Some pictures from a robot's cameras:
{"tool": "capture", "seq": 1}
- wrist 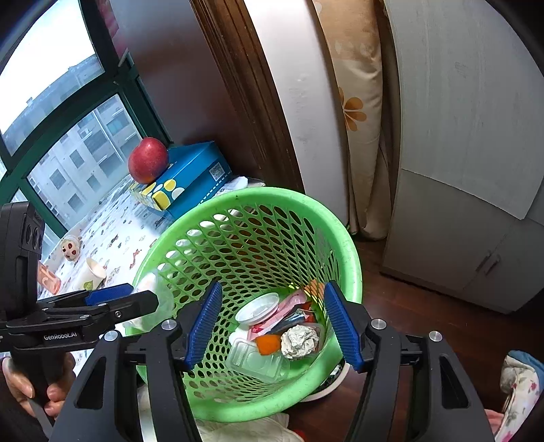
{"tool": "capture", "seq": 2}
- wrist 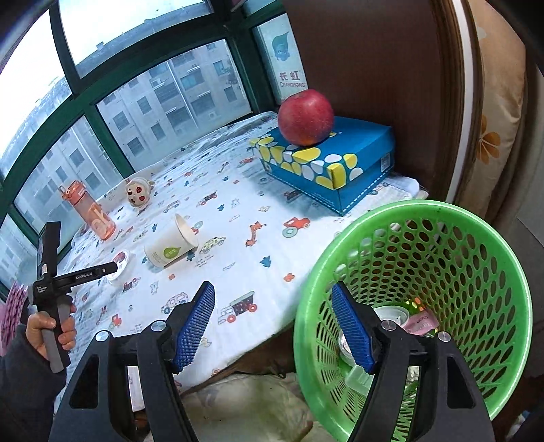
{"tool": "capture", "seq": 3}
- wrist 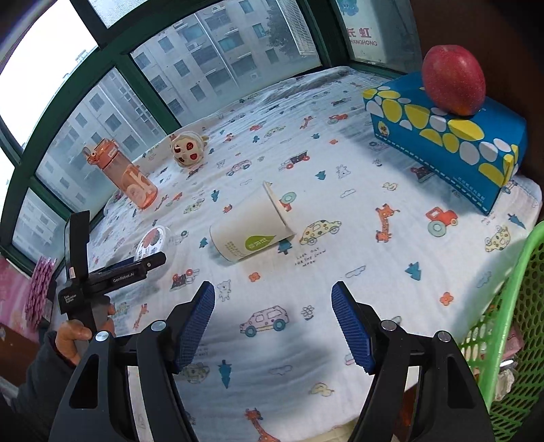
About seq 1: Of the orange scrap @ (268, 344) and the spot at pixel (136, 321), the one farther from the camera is the orange scrap @ (268, 344).
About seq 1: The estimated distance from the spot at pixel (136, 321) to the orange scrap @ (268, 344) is 0.220 m.
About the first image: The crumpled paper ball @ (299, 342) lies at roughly 0.274 m from the camera.
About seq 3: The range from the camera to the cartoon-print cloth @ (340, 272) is 0.200 m.
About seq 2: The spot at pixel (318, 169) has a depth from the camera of 0.255 m.
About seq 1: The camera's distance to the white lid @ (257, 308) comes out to 0.407 m.
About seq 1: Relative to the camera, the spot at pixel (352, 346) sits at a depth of 0.070 m.
